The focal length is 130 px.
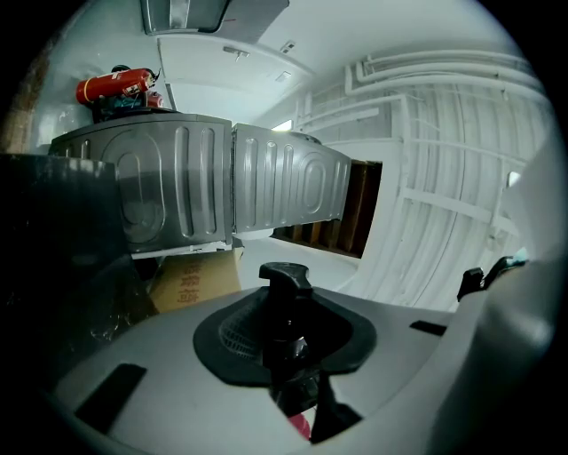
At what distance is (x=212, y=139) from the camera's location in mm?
410

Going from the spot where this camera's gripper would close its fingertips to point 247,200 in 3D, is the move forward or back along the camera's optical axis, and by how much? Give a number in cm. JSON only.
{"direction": "forward", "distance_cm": 45.0}

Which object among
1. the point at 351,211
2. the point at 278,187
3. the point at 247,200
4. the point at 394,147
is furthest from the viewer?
the point at 351,211

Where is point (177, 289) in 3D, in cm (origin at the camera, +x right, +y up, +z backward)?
(-44.9, -28.6, -45.7)

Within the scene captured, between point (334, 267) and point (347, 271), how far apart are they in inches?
7.23

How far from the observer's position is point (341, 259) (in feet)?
6.057

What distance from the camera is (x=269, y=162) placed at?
1.829 ft

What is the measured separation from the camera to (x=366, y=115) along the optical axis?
1118 millimetres

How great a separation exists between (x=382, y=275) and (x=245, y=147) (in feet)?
6.948

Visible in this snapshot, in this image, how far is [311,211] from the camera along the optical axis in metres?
0.799

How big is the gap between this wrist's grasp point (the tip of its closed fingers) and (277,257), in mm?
1769

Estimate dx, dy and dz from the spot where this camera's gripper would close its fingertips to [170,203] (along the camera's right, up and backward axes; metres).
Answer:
(-0.408, 0.127, -0.288)

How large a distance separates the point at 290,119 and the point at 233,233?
2579 mm

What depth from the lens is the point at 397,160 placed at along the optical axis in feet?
3.372

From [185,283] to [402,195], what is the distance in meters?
1.827

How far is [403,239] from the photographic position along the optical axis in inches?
50.14

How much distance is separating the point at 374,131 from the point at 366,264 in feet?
5.449

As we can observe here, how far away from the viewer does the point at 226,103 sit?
1930mm

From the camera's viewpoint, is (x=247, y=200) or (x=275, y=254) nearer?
(x=247, y=200)

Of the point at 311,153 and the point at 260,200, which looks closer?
the point at 260,200

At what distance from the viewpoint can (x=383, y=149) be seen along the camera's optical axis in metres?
1.113

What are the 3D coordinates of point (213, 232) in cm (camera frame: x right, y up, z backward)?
(-28.6, -3.8, -52.2)

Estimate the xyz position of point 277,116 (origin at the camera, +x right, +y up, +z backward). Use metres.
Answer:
(-0.098, 2.312, -2.448)

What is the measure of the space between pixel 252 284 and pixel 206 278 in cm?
84.7

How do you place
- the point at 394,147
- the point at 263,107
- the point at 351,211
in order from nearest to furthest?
the point at 394,147
the point at 351,211
the point at 263,107

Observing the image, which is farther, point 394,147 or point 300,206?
point 394,147

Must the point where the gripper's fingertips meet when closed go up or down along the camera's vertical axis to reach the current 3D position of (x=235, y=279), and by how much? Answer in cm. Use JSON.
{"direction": "down", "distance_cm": 21.2}
